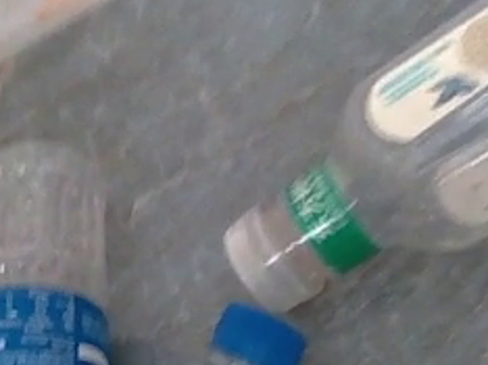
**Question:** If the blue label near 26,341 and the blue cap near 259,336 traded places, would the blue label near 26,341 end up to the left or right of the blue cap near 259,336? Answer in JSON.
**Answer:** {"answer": "right"}

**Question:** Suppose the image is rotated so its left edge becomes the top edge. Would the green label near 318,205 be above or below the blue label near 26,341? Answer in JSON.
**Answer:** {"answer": "below"}

